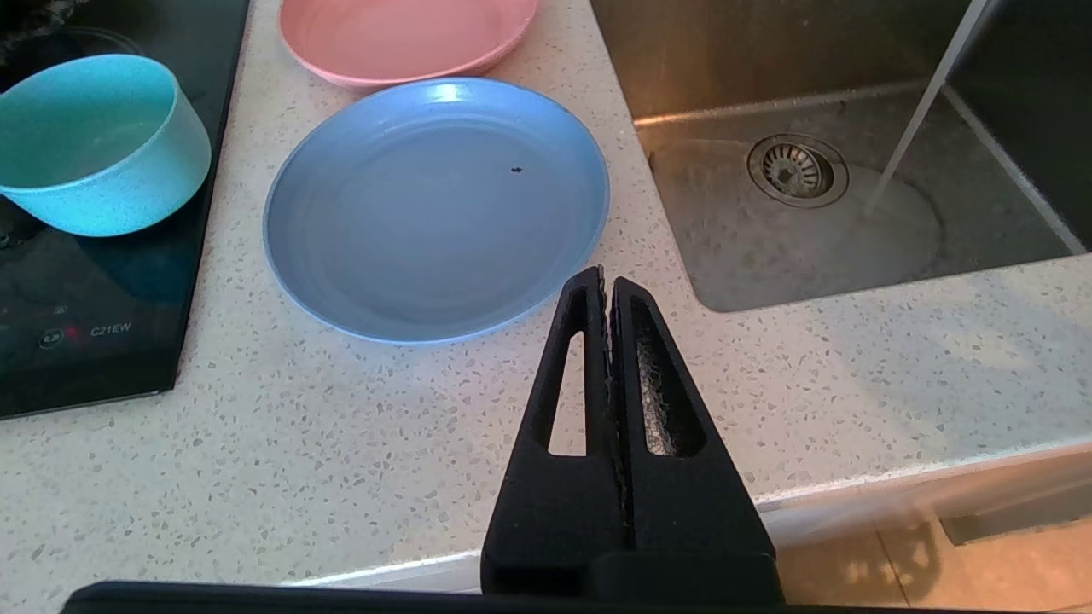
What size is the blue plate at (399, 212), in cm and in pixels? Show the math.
Actual span ≈ 19.9 cm
Endpoints: (265, 223), (608, 197)
Apparent span = sqrt((608 - 265)^2 + (223 - 197)^2) = 344 px
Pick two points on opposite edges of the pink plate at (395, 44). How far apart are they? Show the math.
Actual span ≈ 16.7 cm
Endpoints: (287, 44), (516, 44)
Apparent span = 516 - 287 = 229 px
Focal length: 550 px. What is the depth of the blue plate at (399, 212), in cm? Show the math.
Depth = focal length * actual span / apparent span = 550 * 19.9 / 344 = 31.8 cm
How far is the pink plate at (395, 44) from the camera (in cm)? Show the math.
Depth = focal length * actual span / apparent span = 550 * 16.7 / 229 = 40.1 cm
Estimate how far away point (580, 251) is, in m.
0.307
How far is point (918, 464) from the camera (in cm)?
26.6
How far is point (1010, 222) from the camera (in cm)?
60.6
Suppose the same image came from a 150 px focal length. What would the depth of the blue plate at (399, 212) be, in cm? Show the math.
Depth = focal length * actual span / apparent span = 150 * 19.9 / 344 = 8.7 cm
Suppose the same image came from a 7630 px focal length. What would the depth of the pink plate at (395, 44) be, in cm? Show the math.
Depth = focal length * actual span / apparent span = 7630 * 16.7 / 229 = 556.4 cm
